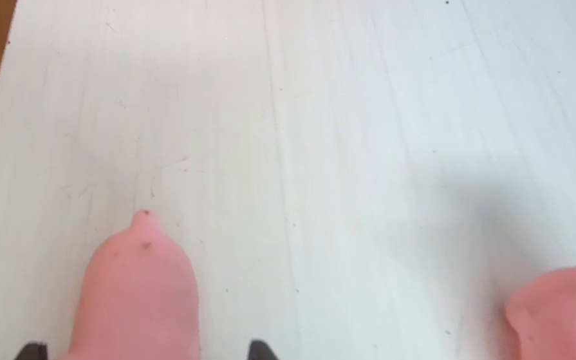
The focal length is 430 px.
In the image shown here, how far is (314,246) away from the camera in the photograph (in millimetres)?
138

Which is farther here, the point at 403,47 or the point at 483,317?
the point at 403,47

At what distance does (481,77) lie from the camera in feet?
0.595

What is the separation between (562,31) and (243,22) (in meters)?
0.122

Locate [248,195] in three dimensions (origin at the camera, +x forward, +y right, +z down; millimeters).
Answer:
(137, -13, 4)

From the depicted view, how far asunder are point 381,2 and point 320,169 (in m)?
0.076

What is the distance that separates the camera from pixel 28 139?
12.0 centimetres

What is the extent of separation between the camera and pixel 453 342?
0.462 ft

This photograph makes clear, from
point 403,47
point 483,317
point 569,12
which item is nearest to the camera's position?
point 483,317

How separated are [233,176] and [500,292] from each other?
0.258 ft

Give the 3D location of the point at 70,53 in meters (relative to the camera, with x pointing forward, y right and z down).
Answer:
(0.135, -0.075, -0.041)

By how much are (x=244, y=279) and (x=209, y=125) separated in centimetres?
4.6

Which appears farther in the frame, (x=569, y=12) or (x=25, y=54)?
(x=569, y=12)

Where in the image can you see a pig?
[133,276]

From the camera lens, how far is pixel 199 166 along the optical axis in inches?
5.35

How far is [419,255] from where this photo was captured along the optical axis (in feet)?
0.484

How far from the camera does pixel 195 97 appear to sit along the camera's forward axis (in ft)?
0.472

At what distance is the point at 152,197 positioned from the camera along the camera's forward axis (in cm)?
12.7
